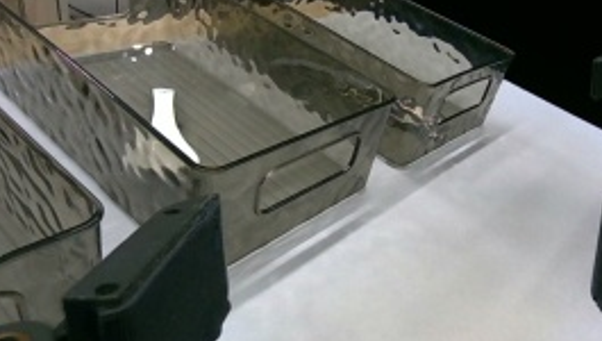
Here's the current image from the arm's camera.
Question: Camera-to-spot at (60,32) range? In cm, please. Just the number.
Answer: 42.5

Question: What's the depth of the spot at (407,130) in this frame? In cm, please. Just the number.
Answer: 37.1

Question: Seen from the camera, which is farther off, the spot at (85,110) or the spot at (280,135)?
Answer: spot at (280,135)

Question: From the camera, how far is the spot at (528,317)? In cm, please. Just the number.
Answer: 28.6

